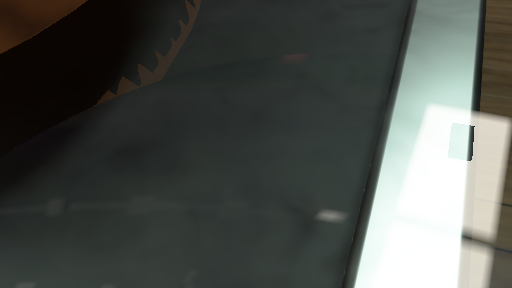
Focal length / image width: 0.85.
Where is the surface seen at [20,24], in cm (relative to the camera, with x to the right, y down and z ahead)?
(-10.2, -5.2, 19.8)

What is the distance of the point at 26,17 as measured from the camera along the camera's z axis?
0.199 meters

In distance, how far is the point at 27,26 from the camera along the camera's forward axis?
0.661 ft

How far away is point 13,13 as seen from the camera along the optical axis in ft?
0.634

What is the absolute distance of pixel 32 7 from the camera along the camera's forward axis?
0.198 m

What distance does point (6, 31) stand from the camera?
7.71 inches

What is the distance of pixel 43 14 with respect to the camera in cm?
20.5

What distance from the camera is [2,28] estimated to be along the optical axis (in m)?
0.194

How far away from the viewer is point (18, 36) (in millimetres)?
201

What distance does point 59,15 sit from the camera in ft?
0.695

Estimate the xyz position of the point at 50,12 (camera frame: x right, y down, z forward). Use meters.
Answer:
(-0.093, -0.059, 0.207)

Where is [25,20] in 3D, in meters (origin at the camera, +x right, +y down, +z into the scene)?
(-0.100, -0.054, 0.199)
